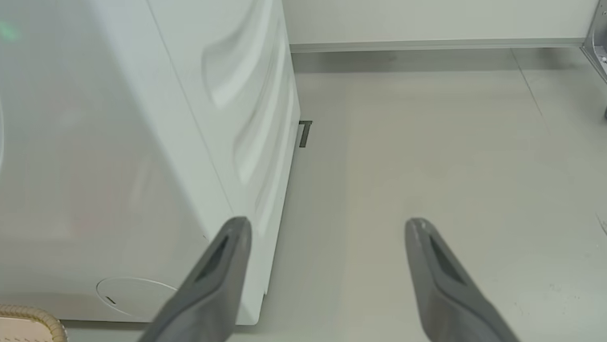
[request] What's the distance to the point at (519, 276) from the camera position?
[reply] Looks like 48.2 centimetres.
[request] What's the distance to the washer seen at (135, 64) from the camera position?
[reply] Looks like 24.3 centimetres.
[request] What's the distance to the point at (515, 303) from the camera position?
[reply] Looks like 45.4 centimetres.
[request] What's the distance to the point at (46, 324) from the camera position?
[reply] Looks like 34.4 centimetres.
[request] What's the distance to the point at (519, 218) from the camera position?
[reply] Looks like 55.3 centimetres.
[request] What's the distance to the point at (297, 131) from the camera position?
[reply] Looks like 79.9 centimetres.
